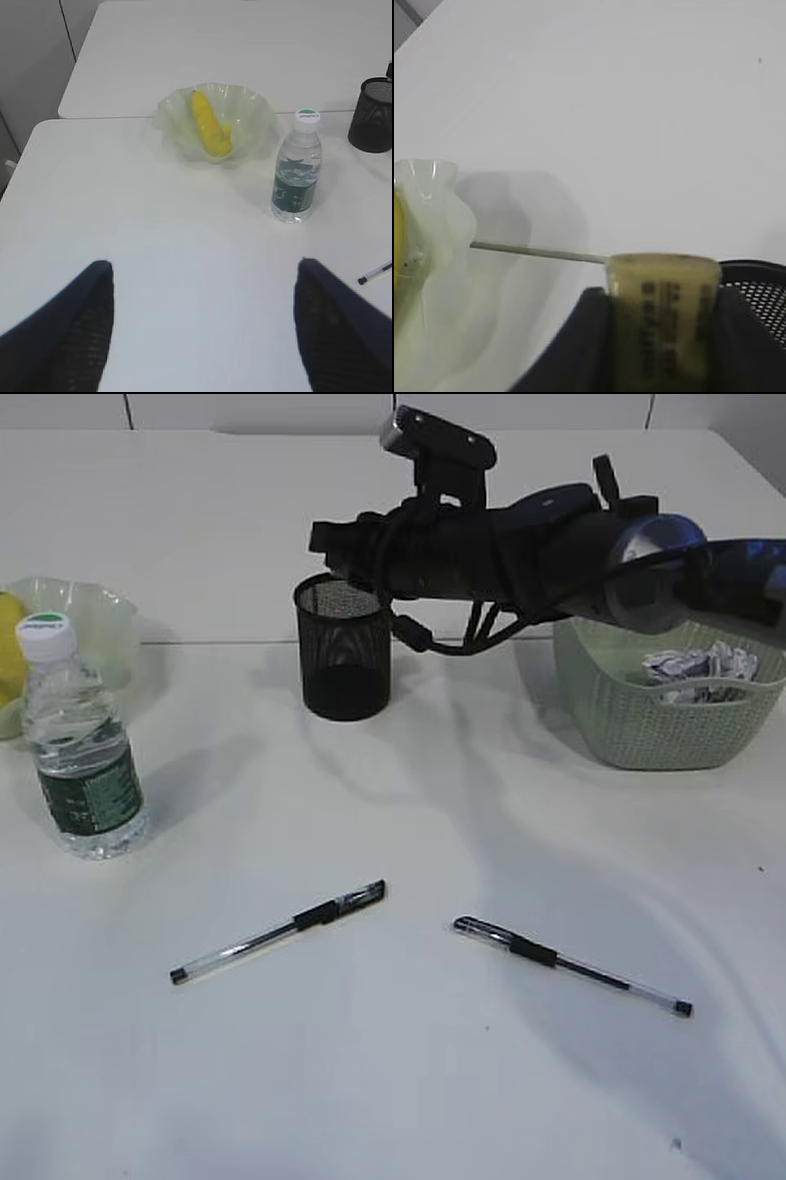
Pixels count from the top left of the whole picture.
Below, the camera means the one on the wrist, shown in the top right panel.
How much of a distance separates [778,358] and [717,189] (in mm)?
254

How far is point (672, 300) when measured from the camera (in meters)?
0.106

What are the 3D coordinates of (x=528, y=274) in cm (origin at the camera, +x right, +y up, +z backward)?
(-3.7, -4.8, -36.9)

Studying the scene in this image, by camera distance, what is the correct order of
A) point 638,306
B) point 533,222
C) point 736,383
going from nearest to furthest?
point 736,383 < point 638,306 < point 533,222

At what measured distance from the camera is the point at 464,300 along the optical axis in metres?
0.364

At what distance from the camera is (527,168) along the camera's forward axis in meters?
0.450

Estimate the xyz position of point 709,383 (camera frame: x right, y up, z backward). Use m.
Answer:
(0.022, -0.034, -0.107)

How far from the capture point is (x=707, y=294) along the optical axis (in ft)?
0.349

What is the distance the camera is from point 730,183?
33.1cm

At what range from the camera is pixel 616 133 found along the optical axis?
1.382 ft

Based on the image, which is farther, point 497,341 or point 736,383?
point 497,341

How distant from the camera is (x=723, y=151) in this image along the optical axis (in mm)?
352

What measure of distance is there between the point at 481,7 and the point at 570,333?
69.9cm

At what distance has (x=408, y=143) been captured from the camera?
0.585 meters

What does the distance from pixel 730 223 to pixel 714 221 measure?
0.010 meters

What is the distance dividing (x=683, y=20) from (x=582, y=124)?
0.123 metres

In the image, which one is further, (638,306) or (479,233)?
(479,233)
